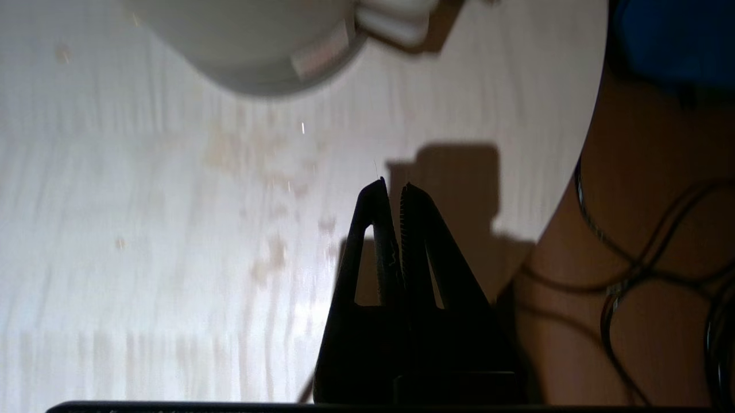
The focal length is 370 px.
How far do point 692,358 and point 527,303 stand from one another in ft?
0.715

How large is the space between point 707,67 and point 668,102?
5.3 centimetres

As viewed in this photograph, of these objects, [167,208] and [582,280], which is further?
[582,280]

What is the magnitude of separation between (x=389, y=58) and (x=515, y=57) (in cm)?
7.6

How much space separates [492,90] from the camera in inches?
8.71

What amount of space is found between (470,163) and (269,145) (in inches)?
5.07

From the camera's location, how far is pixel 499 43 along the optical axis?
0.222 m

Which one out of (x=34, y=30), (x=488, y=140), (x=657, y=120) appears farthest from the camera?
(x=657, y=120)

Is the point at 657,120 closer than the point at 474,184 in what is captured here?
No

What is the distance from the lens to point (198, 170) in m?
0.247

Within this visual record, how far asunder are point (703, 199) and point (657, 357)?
21.7 centimetres

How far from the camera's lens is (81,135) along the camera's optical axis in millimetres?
257

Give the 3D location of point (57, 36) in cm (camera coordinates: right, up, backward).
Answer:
(-22.2, 12.3, -26.3)

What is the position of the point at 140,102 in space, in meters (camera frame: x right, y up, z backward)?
(-0.157, 0.072, -0.254)

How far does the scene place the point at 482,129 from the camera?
0.222 meters

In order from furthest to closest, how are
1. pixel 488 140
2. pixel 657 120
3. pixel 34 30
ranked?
pixel 657 120, pixel 34 30, pixel 488 140

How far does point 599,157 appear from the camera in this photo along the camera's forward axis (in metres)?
0.497

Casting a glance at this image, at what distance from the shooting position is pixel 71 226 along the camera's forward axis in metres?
0.254

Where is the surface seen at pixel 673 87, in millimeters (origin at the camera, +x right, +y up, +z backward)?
(407, 160, -488)

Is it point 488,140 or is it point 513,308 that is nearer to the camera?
point 488,140

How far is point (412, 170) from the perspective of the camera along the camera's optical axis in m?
0.227

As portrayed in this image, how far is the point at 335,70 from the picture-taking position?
23.2 cm

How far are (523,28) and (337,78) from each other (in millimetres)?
116
